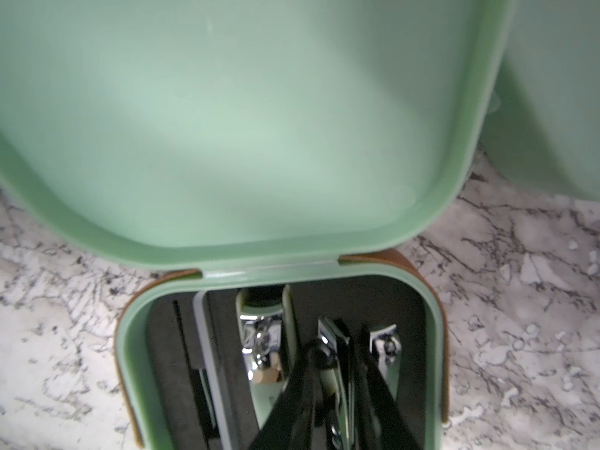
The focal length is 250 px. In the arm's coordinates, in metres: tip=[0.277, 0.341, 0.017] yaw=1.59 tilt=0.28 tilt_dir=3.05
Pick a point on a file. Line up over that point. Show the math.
File: pixel (208, 351)
Spot straight below the gripper: (337, 349)
Error right in the picture ≈ -0.045 m
Error up in the picture ≈ 0.009 m
Picture right, in the arm's axes = (cos(yaw), sin(yaw)) = (cos(1.59), sin(1.59)) = (-0.019, 1.000)
Picture up, in the arm's axes = (-sin(yaw), cos(yaw)) = (-1.000, -0.019)
Move = error right × picture right + error up × picture up = -0.045 × (-0.019, 1.000) + 0.009 × (-1.000, -0.019) = (-0.008, -0.045) m
Target = tip + move = (0.277, 0.341) + (-0.008, -0.045) = (0.269, 0.296) m
Distance to move = √((-0.008)² + (-0.045)²) = 0.046 m
Lined up before the move (within 0.02 m)? 0.046 ≥ 0.02, so no
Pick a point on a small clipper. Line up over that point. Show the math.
Small clipper: pixel (386, 351)
Spot straight below the gripper: (337, 349)
Error right in the picture ≈ 0.018 m
Error up in the picture ≈ 0.006 m
Picture right, in the arm's axes = (cos(yaw), sin(yaw)) = (cos(1.59), sin(1.59)) = (-0.019, 1.000)
Picture up, in the arm's axes = (-sin(yaw), cos(yaw)) = (-1.000, -0.019)
Move = error right × picture right + error up × picture up = 0.018 × (-0.019, 1.000) + 0.006 × (-1.000, -0.019) = (-0.006, 0.018) m
Target = tip + move = (0.277, 0.341) + (-0.006, 0.018) = (0.271, 0.359) m
Distance to move = √((-0.006)² + 0.018²) = 0.019 m
Lined up before the move (within 0.02 m)? 0.019 < 0.02, so yes
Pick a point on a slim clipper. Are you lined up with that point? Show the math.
Slim clipper: pixel (330, 334)
Spot straight below the gripper: (337, 349)
Error right in the picture ≈ -0.003 m
Error up in the picture ≈ 0.014 m
Picture right, in the arm's axes = (cos(yaw), sin(yaw)) = (cos(1.59), sin(1.59)) = (-0.019, 1.000)
Picture up, in the arm's axes = (-sin(yaw), cos(yaw)) = (-1.000, -0.019)
Move = error right × picture right + error up × picture up = -0.003 × (-0.019, 1.000) + 0.014 × (-1.000, -0.019) = (-0.014, -0.003) m
Target = tip + move = (0.277, 0.341) + (-0.014, -0.003) = (0.263, 0.338) m
Distance to move = √((-0.014)² + (-0.003)²) = 0.014 m
Lined up (within 0.02 m)? 0.014 < 0.02, so yes
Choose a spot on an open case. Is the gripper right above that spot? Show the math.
Open case: pixel (137, 351)
Spot straight below the gripper: (337, 349)
Error right in the picture ≈ -0.066 m
Error up in the picture ≈ 0.011 m
Picture right, in the arm's axes = (cos(yaw), sin(yaw)) = (cos(1.59), sin(1.59)) = (-0.019, 1.000)
Picture up, in the arm's axes = (-sin(yaw), cos(yaw)) = (-1.000, -0.019)
Move = error right × picture right + error up × picture up = -0.066 × (-0.019, 1.000) + 0.011 × (-1.000, -0.019) = (-0.010, -0.066) m
Target = tip + move = (0.277, 0.341) + (-0.010, -0.066) = (0.267, 0.275) m
Distance to move = √((-0.010)² + (-0.066)²) = 0.067 m
Lined up (within 0.02 m)? 0.067 ≥ 0.02, so no
